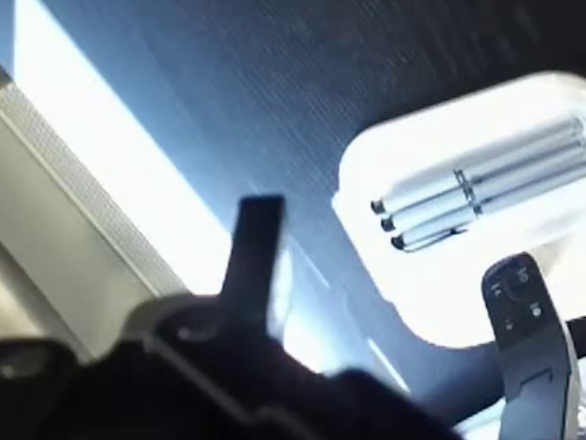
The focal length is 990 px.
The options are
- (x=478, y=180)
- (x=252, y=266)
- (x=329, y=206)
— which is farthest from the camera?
(x=329, y=206)

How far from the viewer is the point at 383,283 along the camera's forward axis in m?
0.66

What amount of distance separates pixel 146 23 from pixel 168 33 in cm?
1.4

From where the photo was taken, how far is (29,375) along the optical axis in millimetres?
109

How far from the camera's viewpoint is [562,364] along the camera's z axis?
0.55 metres

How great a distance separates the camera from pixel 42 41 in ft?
2.05

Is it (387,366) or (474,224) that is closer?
(474,224)

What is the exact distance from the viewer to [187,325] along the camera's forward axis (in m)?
0.12

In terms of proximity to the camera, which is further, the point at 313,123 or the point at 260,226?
the point at 313,123

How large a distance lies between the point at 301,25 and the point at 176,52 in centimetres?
8.1

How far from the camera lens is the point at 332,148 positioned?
63.2 centimetres

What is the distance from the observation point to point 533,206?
604 mm

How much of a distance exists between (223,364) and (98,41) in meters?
0.53

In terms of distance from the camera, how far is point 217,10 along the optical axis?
59.4cm

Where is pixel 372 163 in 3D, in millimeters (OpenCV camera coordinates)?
(50, -36, 619)

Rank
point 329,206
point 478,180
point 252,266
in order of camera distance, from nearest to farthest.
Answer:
point 252,266
point 478,180
point 329,206

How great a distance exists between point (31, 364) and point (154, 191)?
0.57 meters

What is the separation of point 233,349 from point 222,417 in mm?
11

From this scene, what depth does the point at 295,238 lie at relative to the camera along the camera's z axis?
67.3 cm

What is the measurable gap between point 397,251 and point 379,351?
10.3 cm

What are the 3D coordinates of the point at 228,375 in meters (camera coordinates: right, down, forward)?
(-0.007, 0.017, 0.110)

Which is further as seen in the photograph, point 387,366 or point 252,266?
point 387,366

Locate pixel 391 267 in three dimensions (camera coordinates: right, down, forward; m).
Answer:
(0.065, 0.030, 0.646)
